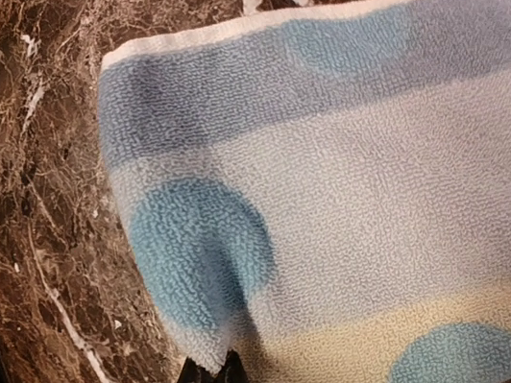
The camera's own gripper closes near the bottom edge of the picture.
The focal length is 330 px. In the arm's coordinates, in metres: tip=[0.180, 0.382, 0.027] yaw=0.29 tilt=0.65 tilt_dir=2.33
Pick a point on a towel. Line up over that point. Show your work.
Towel: pixel (317, 164)
Going straight down, the gripper lands at: (212, 366)
Gap right in the picture ≈ 0.033 m
Gap up in the picture ≈ 0.060 m
Picture right, in the arm's axes = (cos(yaw), sin(yaw)) = (cos(0.29), sin(0.29)) = (0.958, 0.286)
Picture up, in the arm's axes = (-sin(yaw), cos(yaw)) = (-0.286, 0.958)
Move = gap right × picture right + gap up × picture up = 0.033 × (0.958, 0.286) + 0.060 × (-0.286, 0.958) = (0.014, 0.067) m
Goal = tip + move = (0.180, 0.382) + (0.014, 0.067) = (0.194, 0.449) m
Distance to move = √(0.014² + 0.067²) = 0.068 m
Lined up already (within 0.02 m)? 0.068 ≥ 0.02, so no
